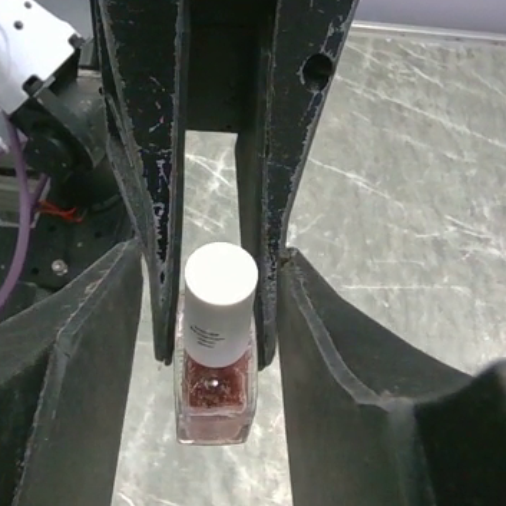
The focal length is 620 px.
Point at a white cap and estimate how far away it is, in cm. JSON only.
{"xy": [221, 267], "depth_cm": 13.4}
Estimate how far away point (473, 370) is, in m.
0.454
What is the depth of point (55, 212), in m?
0.512
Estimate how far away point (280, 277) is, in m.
0.123
